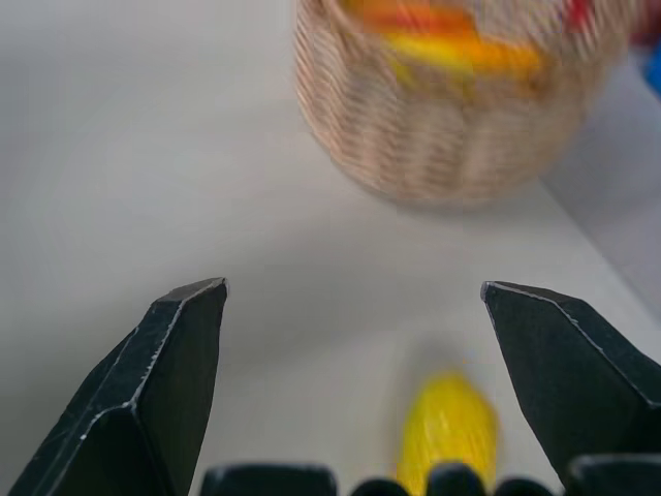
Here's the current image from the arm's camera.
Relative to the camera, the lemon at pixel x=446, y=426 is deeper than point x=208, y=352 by 9.1 centimetres.
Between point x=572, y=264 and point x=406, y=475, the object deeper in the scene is point x=572, y=264.
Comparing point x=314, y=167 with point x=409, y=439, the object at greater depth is point x=314, y=167.
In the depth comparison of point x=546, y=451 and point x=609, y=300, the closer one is point x=546, y=451.
